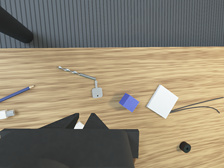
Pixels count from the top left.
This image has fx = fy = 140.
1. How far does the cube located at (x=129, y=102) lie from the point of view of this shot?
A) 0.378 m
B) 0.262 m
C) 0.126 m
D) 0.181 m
A) 0.378 m
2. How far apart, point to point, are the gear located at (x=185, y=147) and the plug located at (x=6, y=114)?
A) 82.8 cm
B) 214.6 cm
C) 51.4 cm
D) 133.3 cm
C) 51.4 cm
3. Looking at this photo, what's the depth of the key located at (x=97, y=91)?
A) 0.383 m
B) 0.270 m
A) 0.383 m
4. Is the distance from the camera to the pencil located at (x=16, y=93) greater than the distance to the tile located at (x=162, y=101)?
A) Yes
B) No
B) No
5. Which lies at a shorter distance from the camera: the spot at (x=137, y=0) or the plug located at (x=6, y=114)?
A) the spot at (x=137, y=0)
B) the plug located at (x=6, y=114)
B) the plug located at (x=6, y=114)
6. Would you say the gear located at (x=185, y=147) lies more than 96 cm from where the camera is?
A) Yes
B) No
B) No
